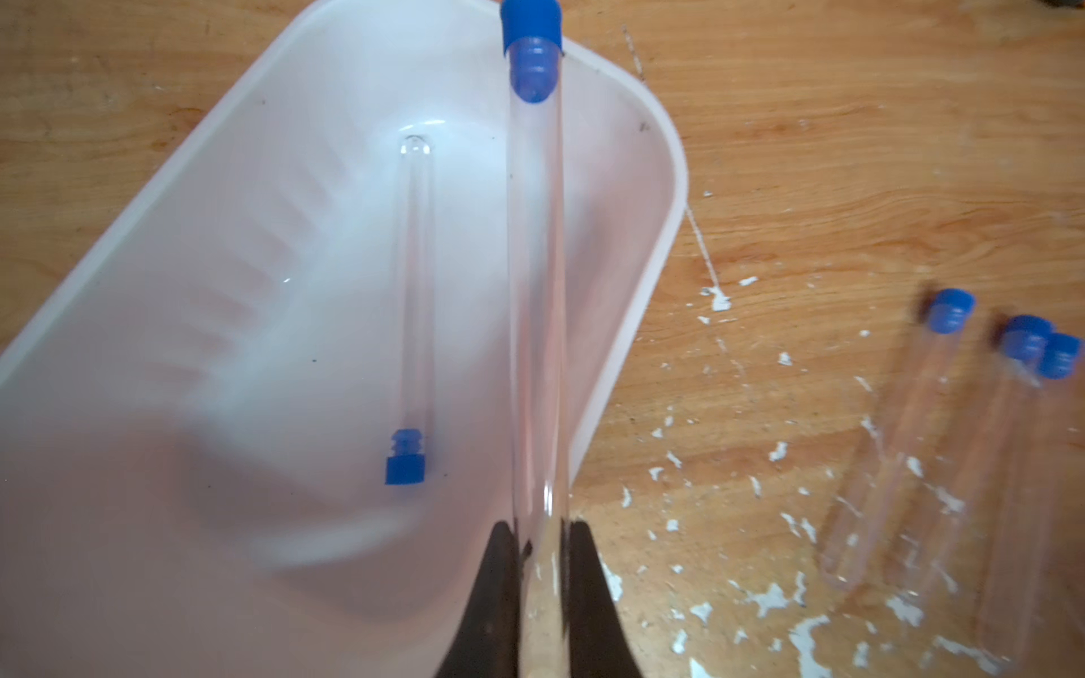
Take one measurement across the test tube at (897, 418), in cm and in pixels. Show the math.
True size ≈ 16.6 cm
Opposite edges: (829, 582), (952, 289)
Size in pixels = √((952 − 829)² + (582 − 289)²) = 318 px
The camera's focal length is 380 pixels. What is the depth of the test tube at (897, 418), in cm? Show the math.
Distance from the camera = focal length × true size ÷ size in pixels = 380 × 16.6 ÷ 318 = 19.8 cm
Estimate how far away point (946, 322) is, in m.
0.21
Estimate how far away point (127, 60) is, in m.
0.21
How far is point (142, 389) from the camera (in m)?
0.14
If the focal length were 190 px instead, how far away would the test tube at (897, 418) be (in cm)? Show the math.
Distance from the camera = focal length × true size ÷ size in pixels = 190 × 16.6 ÷ 318 = 9.9 cm
